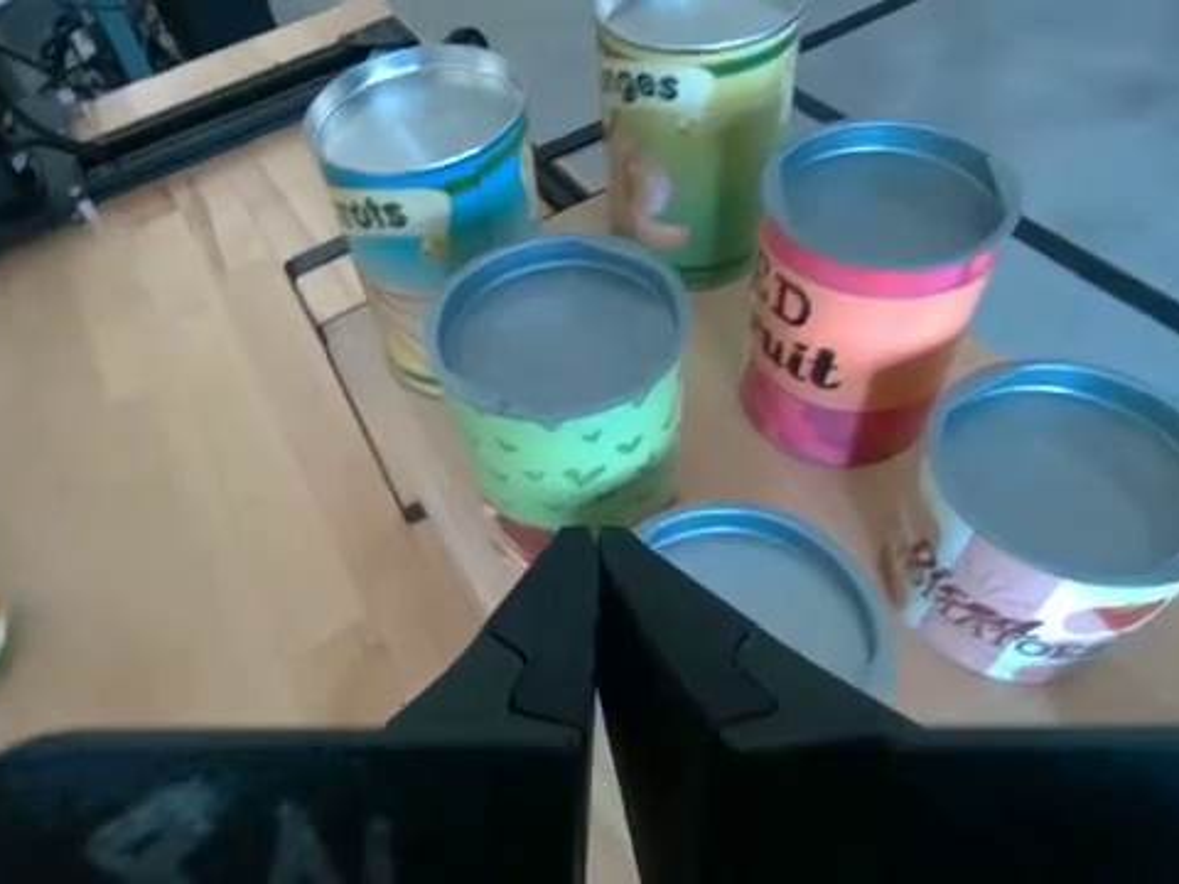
**Question:** The small can near (1072, 511) — how wide is it in reality?
**Answer:** 8.3 centimetres.

**Question:** Range to the small can near (1072, 511)?
**Answer:** 18.5 centimetres.

